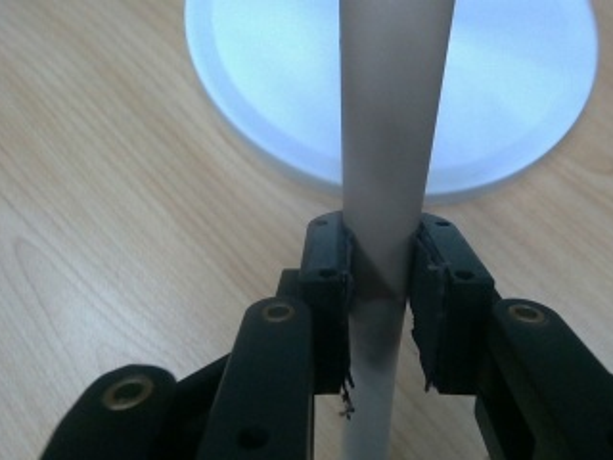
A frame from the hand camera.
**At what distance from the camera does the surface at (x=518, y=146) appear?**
Somewhere near 181mm.

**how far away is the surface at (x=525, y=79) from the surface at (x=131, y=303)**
~206mm

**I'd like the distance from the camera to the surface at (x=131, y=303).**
I'd estimate 173mm.

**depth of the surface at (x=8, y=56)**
213mm from the camera.

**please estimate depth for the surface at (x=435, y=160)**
180mm, roughly.

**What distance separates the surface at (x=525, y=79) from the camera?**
Depth: 194mm.

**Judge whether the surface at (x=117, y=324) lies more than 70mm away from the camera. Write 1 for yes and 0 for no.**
1

